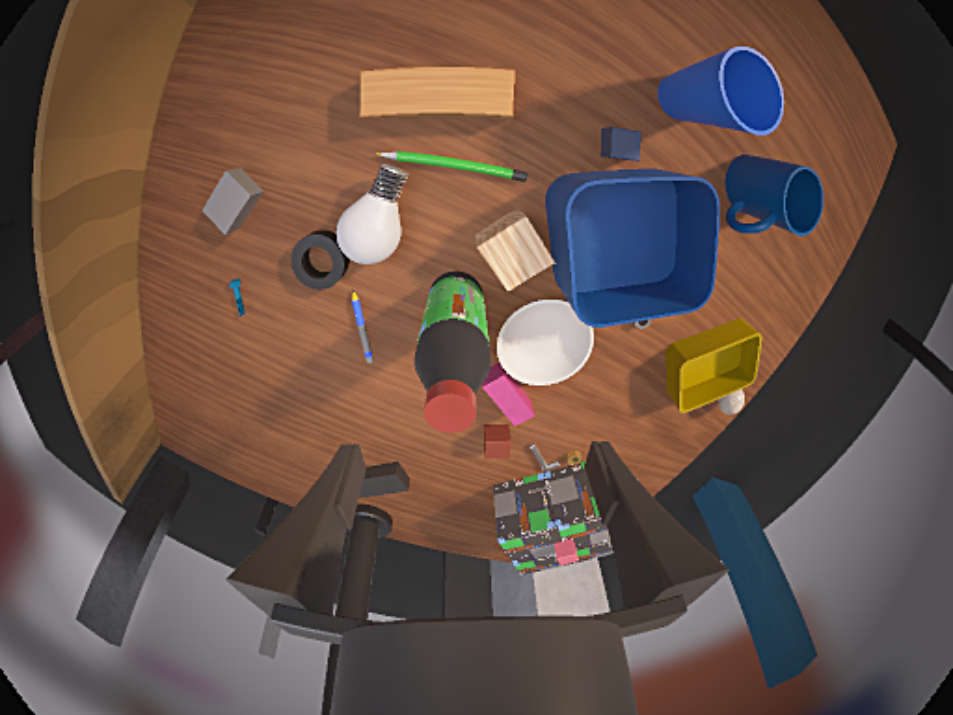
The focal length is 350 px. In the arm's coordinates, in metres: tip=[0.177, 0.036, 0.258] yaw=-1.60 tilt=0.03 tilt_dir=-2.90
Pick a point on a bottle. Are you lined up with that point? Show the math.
Bottle: pixel (453, 350)
Spot straight below the gripper: (469, 263)
Error right in the picture ≈ -0.012 m
Error up in the picture ≈ -0.014 m
Picture right, in the arm's axes = (cos(yaw), sin(yaw)) = (cos(-1.60), sin(-1.60)) = (-0.029, -1.000)
Picture up, in the arm's axes = (-sin(yaw), cos(yaw)) = (1.000, -0.029)
Move = error right · picture right + error up · picture up = -0.012 · (-0.029, -1.000) + (-0.014) · (1.000, -0.029) = (-0.014, 0.012) m
New position = tip + move = (0.177, 0.036) + (-0.014, 0.012) = (0.163, 0.048) m
Distance to move = √((-0.014)² + 0.012²) = 0.018 m
Lined up (within 0.02 m)? 0.018 < 0.02, so yes
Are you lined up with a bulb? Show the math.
Bulb: pixel (373, 220)
Spot straight below the gripper: (469, 263)
Error right in the picture ≈ -0.076 m
Error up in the picture ≈ 0.054 m
Picture right, in the arm's axes = (cos(yaw), sin(yaw)) = (cos(-1.60), sin(-1.60)) = (-0.029, -1.000)
Picture up, in the arm's axes = (-sin(yaw), cos(yaw)) = (1.000, -0.029)
Move = error right · picture right + error up · picture up = -0.076 · (-0.029, -1.000) + 0.054 · (1.000, -0.029) = (0.056, 0.074) m
New position = tip + move = (0.177, 0.036) + (0.056, 0.074) = (0.233, 0.110) m
Distance to move = √(0.056² + 0.074²) = 0.093 m
Lined up (within 0.02 m)? 0.093 ≥ 0.02, so no
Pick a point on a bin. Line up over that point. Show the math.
Bin: pixel (633, 242)
Spot straight below the gripper: (469, 263)
Error right in the picture ≈ 0.161 m
Error up in the picture ≈ 0.029 m
Picture right, in the arm's axes = (cos(yaw), sin(yaw)) = (cos(-1.60), sin(-1.60)) = (-0.029, -1.000)
Picture up, in the arm's axes = (-sin(yaw), cos(yaw)) = (1.000, -0.029)
Move = error right · picture right + error up · picture up = 0.161 · (-0.029, -1.000) + 0.029 · (1.000, -0.029) = (0.024, -0.162) m
New position = tip + move = (0.177, 0.036) + (0.024, -0.162) = (0.201, -0.126) m
Distance to move = √(0.024² + (-0.162)²) = 0.164 m
Lined up already (within 0.02 m)? 0.164 ≥ 0.02, so no
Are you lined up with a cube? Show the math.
Cube: pixel (512, 250)
Spot straight below the gripper: (469, 263)
Error right in the picture ≈ 0.034 m
Error up in the picture ≈ 0.026 m
Picture right, in the arm's axes = (cos(yaw), sin(yaw)) = (cos(-1.60), sin(-1.60)) = (-0.029, -1.000)
Picture up, in the arm's axes = (-sin(yaw), cos(yaw)) = (1.000, -0.029)
Move = error right · picture right + error up · picture up = 0.034 · (-0.029, -1.000) + 0.026 · (1.000, -0.029) = (0.025, -0.035) m
New position = tip + move = (0.177, 0.036) + (0.025, -0.035) = (0.202, 0.001) m
Distance to move = √(0.025² + (-0.035)²) = 0.043 m
Lined up (within 0.02 m)? 0.043 ≥ 0.02, so no
